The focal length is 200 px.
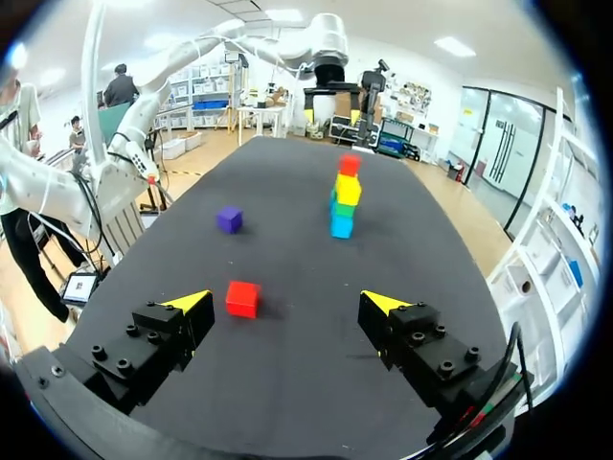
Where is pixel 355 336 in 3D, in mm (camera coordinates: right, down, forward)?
(72, 132, 201)

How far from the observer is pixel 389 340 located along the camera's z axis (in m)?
0.066

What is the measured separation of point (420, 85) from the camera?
305.9 cm

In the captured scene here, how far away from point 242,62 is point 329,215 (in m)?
4.325

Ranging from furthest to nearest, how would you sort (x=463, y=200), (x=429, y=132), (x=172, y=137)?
(x=429, y=132) → (x=172, y=137) → (x=463, y=200)

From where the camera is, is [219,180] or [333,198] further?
[219,180]

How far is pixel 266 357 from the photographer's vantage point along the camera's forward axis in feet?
0.574

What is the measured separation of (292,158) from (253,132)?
351.9 centimetres

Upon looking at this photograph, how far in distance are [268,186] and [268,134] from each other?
3197 mm

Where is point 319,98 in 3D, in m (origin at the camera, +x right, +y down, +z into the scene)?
(0.534, -2.570, 3.576)

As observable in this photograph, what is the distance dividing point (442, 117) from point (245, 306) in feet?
17.832

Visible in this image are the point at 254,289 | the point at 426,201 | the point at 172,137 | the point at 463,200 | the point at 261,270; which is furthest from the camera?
the point at 172,137

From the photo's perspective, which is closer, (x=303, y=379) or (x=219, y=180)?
(x=303, y=379)

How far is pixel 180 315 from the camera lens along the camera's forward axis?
68 millimetres

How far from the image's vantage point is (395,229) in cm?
37.8

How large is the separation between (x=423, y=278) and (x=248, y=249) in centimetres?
28.9

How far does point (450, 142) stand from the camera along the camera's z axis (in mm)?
3618

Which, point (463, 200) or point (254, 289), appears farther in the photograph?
point (463, 200)

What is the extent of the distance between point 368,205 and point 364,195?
46mm

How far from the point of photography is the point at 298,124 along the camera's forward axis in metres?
3.900

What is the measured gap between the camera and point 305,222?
36.6 cm

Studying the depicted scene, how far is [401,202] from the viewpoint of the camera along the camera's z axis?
18.65 inches

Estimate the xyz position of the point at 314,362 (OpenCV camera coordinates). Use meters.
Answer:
(0.022, 0.146, 0.174)
